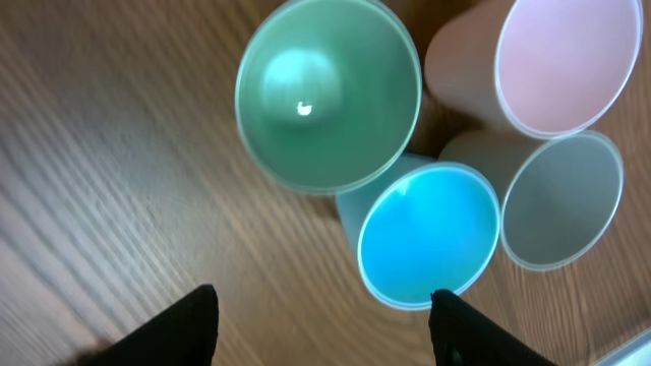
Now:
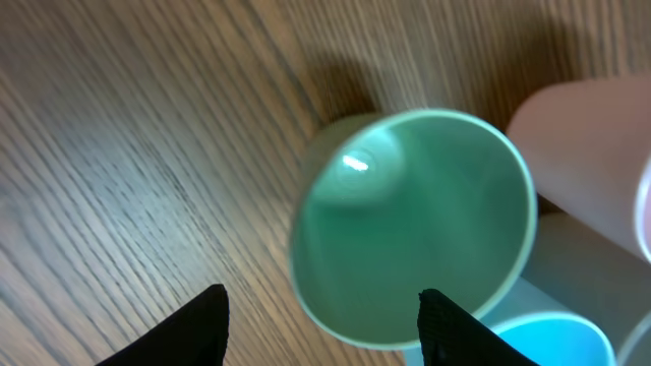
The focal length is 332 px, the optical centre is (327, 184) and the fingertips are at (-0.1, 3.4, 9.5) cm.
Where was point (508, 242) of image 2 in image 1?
[404, 118]
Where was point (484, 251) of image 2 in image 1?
[386, 126]
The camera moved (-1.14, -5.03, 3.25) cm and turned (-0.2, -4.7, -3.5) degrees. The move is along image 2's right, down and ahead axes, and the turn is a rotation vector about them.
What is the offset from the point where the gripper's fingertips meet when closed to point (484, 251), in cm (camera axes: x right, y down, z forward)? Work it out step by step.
In image 1: (386, 126)
Lens distortion: small
With the camera's turn undone = (386, 126) rotated by (0.2, 4.7, 3.5) degrees = (418, 128)
Shift in y = 128 - 251 = -123 px
Pixels from centre = 128 - 184 = -56 px
Depth = (focal length × move down - pixels from centre × move ahead) / shift = (332 × (-5.03) - (-56) × 3.25) / (-123) = (-1669.96 - (-182)) / (-123) = -1487.96 / (-123) = 12.1 cm
Right of the camera = (x - centre x) × depth / focal length = (484 - 327) × 12.1 / 332 = 5.7 cm
Down from the camera = (y - centre y) × depth / focal length = (251 - 184) × 12.1 / 332 = 2.4 cm
Offset = (right, down, depth) - fingertips = (5.7, 2.4, 12.1) - (-0.1, 3.4, 9.5) = (5.8, -1.0, 2.6) cm
Is that point where the fingertips would close? no
